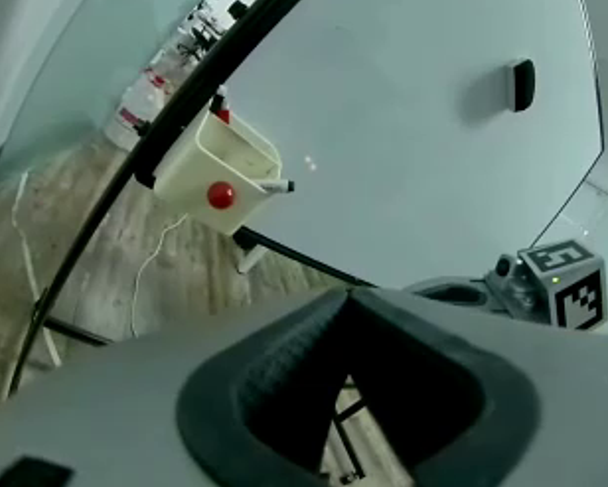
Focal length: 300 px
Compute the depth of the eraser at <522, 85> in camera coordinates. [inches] 17.0
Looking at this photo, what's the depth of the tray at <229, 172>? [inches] 12.5
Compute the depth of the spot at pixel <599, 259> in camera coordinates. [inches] 7.3
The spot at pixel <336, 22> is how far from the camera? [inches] 12.4
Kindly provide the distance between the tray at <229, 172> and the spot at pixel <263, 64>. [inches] 6.1
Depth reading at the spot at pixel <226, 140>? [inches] 13.6
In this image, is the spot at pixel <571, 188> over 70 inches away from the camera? no
